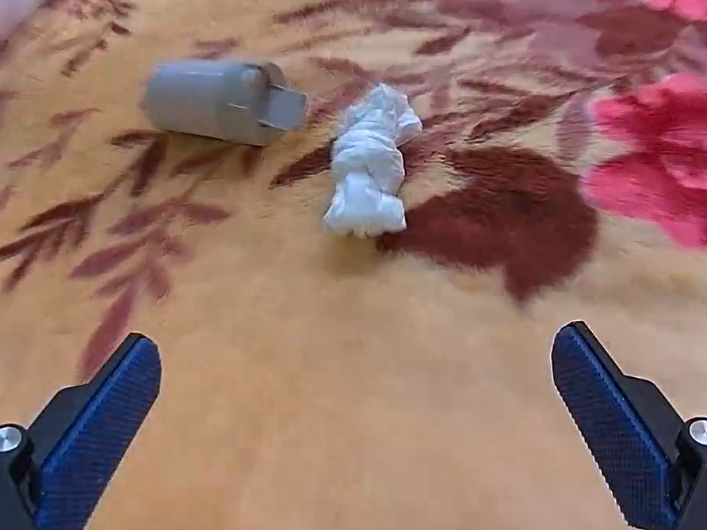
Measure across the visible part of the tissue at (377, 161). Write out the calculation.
Real size ~ 3.5 cm
Edges: (331, 154), (404, 166)
Apparent size = sqrt((404 - 331)**2 + (166 - 154)**2) = 74 px
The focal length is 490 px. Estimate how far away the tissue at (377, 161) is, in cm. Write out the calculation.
Depth = focal length * real size / apparent size = 490 * 3.5 / 74 = 23.2 cm
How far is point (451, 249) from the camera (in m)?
0.22
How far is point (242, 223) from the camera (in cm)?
25.2
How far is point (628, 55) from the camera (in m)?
0.30
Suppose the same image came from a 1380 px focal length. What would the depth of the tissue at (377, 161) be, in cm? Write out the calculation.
Depth = focal length * real size / apparent size = 1380 * 3.5 / 74 = 65.3 cm
